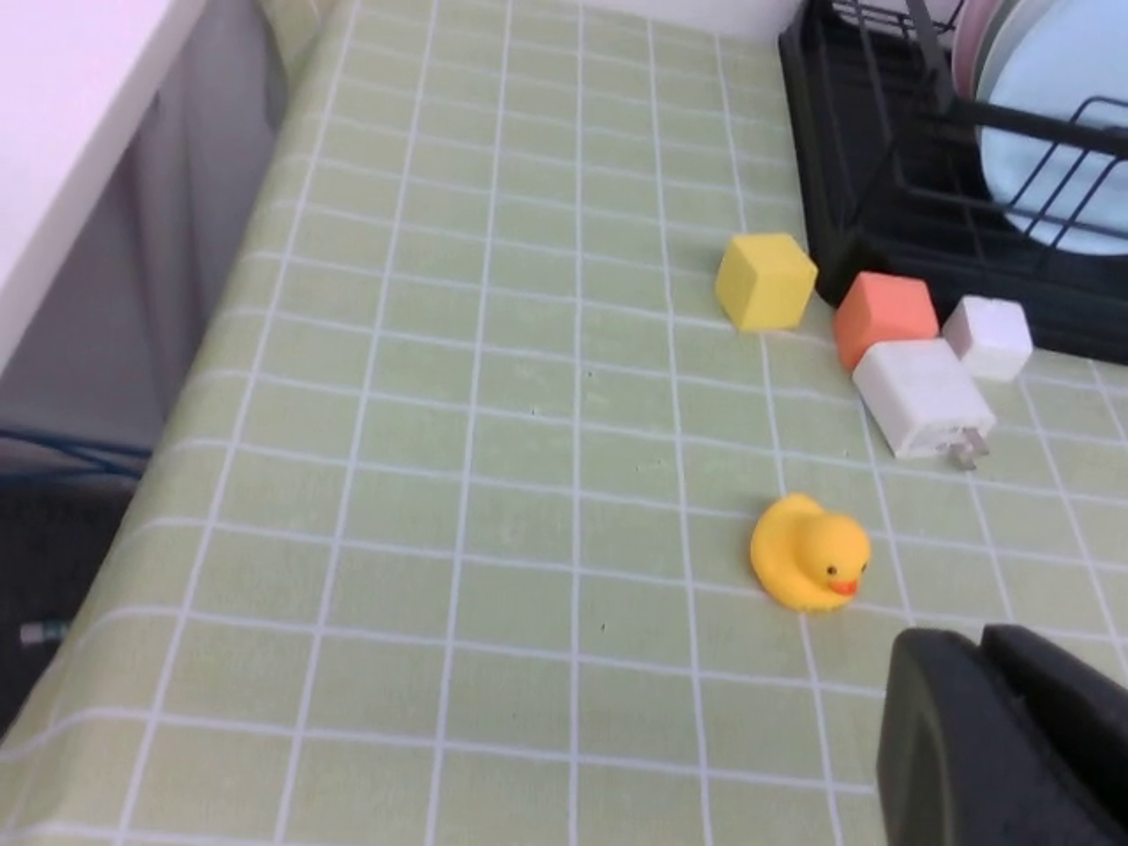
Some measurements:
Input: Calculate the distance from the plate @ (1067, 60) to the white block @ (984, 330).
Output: 18 centimetres
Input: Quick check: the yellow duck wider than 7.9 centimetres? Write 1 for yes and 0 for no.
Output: 0
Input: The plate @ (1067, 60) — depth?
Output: 61 centimetres
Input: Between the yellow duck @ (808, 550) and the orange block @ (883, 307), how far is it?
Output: 17 centimetres
